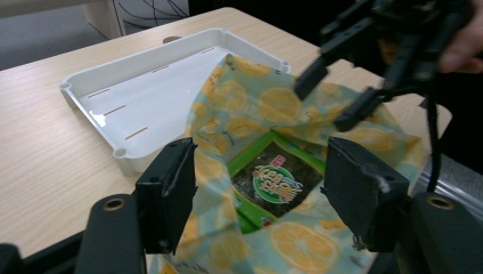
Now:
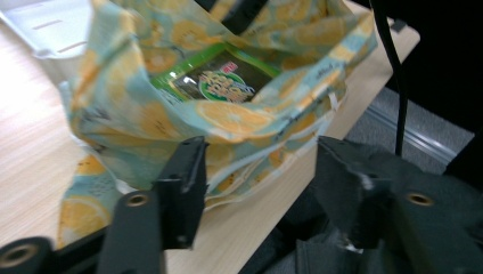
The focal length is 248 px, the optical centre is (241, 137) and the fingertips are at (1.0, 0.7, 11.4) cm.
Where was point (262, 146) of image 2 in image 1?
out of view
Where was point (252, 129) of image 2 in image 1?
[323, 264]
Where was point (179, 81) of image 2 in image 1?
[238, 181]
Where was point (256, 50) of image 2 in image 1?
[302, 142]
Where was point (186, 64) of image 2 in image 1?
[240, 159]
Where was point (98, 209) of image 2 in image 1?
out of view
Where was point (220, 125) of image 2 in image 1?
[295, 262]
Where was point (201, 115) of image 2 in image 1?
[277, 252]
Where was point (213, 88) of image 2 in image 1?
[265, 184]
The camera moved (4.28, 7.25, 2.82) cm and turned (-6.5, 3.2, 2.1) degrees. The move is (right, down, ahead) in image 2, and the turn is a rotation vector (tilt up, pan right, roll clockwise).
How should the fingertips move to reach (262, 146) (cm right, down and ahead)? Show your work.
Match in image 1: out of view, so can't triangulate
Depth: about 15.6 cm
Right of the camera = (x - centre x) * depth / focal length = (262 - 241) * 15.6 / 248 = 1.3 cm
Down from the camera = (y - centre y) * depth / focal length = (146 - 137) * 15.6 / 248 = 0.6 cm
From the fingertips = (right, down, depth) - fingertips = (1.3, 0.6, 15.6) - (1.0, 0.7, 11.4) = (0.3, -0.1, 4.2) cm
Between the fingers? no
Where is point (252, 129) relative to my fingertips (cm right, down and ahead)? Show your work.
Match in image 1: (323, 264)
Lens distortion: small
Without the rotation = (323, 264) rotated by (6.5, -3.2, -2.1) degrees = (308, 226)
Shift in y = 226 - 129 = 97 px
Pixels from centre = 226 - 137 = 89 px
Depth = (focal length * move down - pixels from centre * move ahead) / shift = (248 * 7.25 - 89 * 2.82) / 97 = (1798 - 250.98) / 97 = 1547.02 / 97 = 15.9 cm
Right of the camera = (x - centre x) * depth / focal length = (252 - 241) * 15.9 / 248 = 0.7 cm
Down from the camera = (y - centre y) * depth / focal length = (129 - 137) * 15.9 / 248 = -0.5 cm
From the fingertips = (right, down, depth) - fingertips = (0.7, -0.5, 15.9) - (1.0, 0.7, 11.4) = (-0.3, -1.2, 4.5) cm
Between the fingers? no
